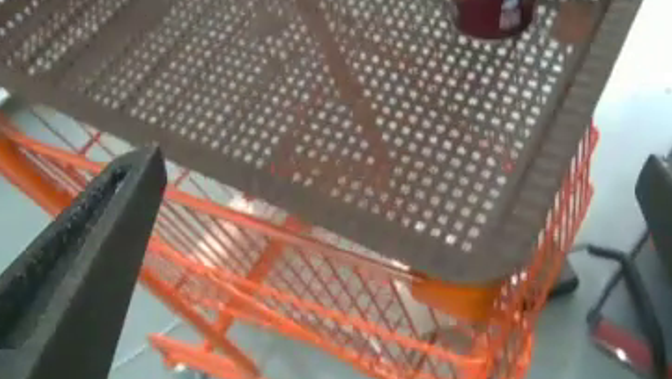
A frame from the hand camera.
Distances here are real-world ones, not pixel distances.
Q1. How far apart, point to point, are the spot at (546,30) and the spot at (381,117)? Use a full sentence.
A1. Going straight from the spot at (546,30) to the spot at (381,117) covers 14.7 centimeters.

Q2. Now find how far the spot at (322,182) is from the spot at (568,26). Use a full sentence.
A2. The straight-line distance between the spot at (568,26) and the spot at (322,182) is 22.7 centimeters.

Q3. The spot at (6,376) nearer to the lens than the spot at (546,30)? Reply YES or NO.
A3. YES.

